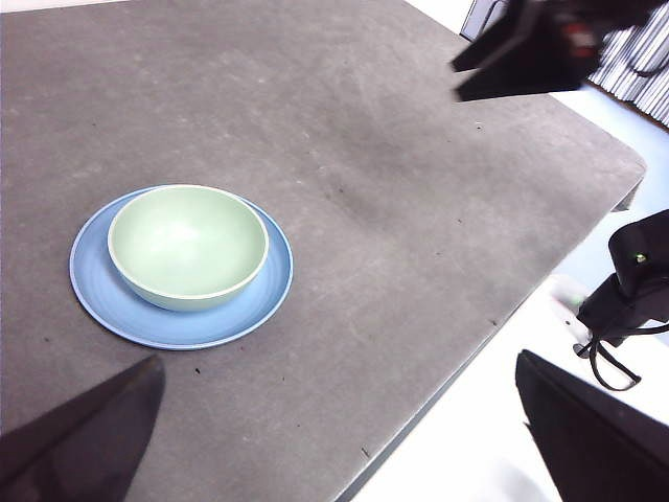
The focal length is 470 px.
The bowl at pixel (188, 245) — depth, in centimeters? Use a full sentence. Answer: Looking through the camera, the bowl at pixel (188, 245) is about 49.5cm away.
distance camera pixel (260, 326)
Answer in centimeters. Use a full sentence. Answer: Along the camera's viewing axis, pixel (260, 326) is 45.6cm out.
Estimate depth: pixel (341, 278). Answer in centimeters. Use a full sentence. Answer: From the lens, pixel (341, 278) is about 51.9cm away.
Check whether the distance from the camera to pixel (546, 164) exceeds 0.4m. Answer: Yes
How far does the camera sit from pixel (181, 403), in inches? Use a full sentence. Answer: Pixel (181, 403) appears at a camera distance of 15.3in.
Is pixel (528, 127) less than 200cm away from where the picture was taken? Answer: Yes
